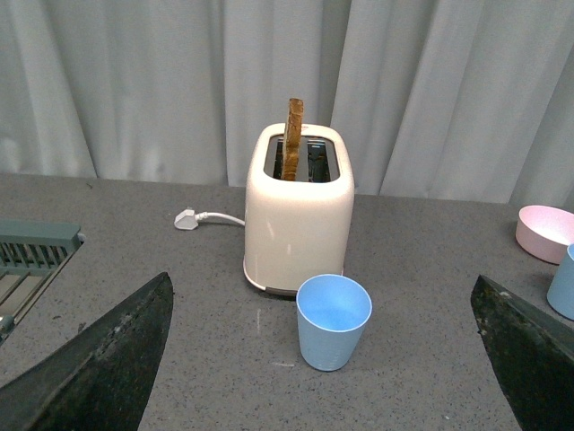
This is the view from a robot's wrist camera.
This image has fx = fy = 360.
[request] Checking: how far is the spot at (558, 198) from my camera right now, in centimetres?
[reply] 71 cm
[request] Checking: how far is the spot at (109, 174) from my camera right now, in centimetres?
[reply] 74 cm
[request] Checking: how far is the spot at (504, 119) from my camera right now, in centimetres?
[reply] 62 cm
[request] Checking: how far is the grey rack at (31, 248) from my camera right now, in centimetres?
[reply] 57 cm
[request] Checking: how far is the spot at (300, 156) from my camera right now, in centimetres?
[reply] 46 cm
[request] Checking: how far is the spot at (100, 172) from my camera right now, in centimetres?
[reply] 73 cm
